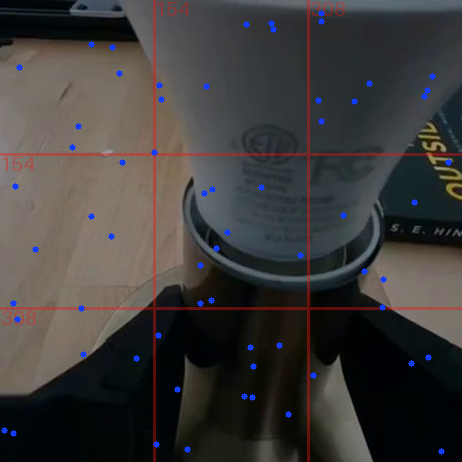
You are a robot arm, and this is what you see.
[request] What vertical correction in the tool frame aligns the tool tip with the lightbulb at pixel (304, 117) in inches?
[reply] up by 2.0 in
